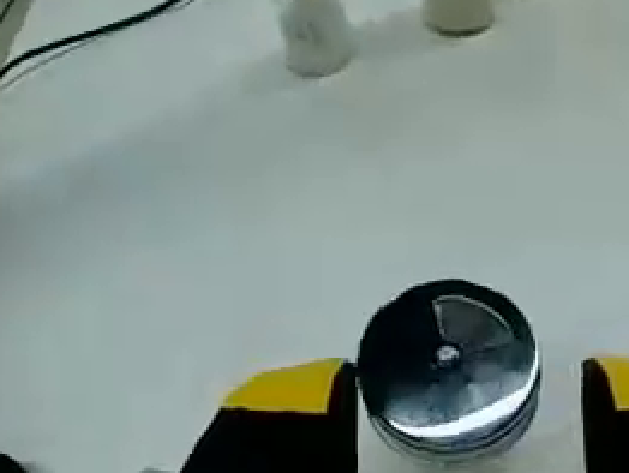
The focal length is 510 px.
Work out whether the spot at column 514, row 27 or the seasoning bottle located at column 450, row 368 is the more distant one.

spot at column 514, row 27

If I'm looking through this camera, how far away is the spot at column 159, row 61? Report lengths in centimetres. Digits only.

38.7

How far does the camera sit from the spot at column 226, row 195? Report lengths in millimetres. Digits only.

281

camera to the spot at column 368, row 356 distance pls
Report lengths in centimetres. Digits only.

11.5

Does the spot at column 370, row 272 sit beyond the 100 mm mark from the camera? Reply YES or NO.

YES

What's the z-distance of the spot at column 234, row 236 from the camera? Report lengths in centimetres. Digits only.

26.3

